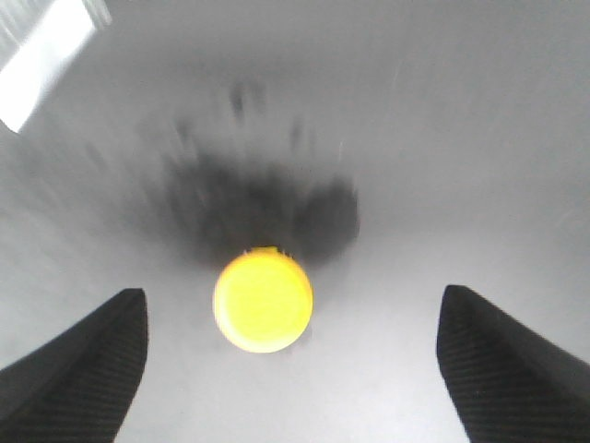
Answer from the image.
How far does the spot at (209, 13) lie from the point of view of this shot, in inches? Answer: Maybe 10.9 in.
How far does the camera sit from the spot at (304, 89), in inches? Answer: Roughly 10.7 in.
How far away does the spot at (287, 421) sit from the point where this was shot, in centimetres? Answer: 24.5 cm, roughly.
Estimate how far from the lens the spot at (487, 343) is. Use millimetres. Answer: Looks like 95 mm.
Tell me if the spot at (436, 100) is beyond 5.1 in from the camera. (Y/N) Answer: Y
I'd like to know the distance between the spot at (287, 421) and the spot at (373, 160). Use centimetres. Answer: About 15.2 cm.
